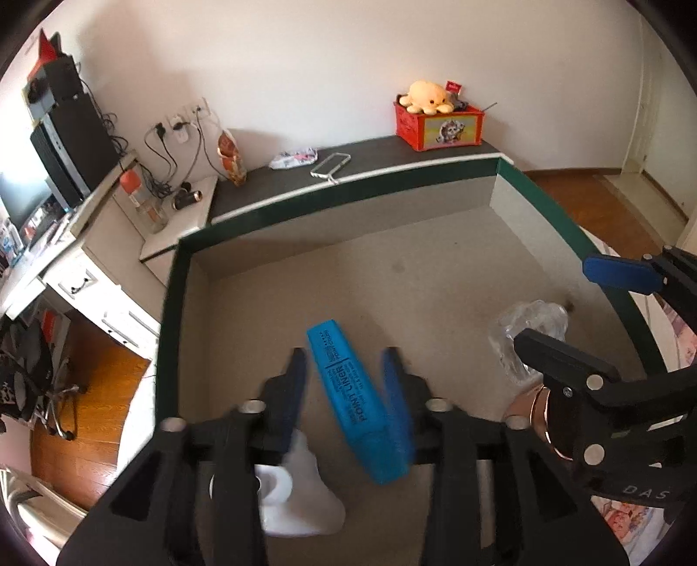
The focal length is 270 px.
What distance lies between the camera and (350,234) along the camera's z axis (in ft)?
0.70

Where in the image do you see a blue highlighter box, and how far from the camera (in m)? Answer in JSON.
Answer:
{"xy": [358, 400], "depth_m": 0.130}

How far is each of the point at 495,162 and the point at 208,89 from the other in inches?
39.60

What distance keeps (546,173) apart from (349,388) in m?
2.07

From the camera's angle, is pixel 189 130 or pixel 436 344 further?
pixel 189 130

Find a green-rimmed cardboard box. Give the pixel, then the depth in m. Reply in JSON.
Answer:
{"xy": [261, 209], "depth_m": 0.179}

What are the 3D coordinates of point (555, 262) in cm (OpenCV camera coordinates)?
(16.4, -1.8, 15.8)

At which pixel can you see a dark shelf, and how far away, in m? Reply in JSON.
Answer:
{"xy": [370, 153], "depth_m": 0.939}

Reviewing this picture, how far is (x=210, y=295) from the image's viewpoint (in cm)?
19.3

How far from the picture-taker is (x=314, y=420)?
13.9cm

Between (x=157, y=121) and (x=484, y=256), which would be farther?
(x=157, y=121)

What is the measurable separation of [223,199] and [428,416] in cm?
101.4

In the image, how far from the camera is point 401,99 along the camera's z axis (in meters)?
0.81

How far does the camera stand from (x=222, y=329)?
7.00 inches

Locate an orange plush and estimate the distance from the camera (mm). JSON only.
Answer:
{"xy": [426, 96], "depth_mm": 749}

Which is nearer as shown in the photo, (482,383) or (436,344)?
(482,383)

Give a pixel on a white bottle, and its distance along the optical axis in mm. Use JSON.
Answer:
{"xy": [300, 496], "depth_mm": 81}

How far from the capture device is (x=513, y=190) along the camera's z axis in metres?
0.18

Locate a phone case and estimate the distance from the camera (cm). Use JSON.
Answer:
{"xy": [330, 164], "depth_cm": 90.6}

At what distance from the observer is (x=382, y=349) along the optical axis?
0.526ft

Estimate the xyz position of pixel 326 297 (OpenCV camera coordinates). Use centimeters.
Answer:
(-1.1, 0.8, 18.9)

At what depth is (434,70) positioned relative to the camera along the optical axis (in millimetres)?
807

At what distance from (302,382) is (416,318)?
102 millimetres
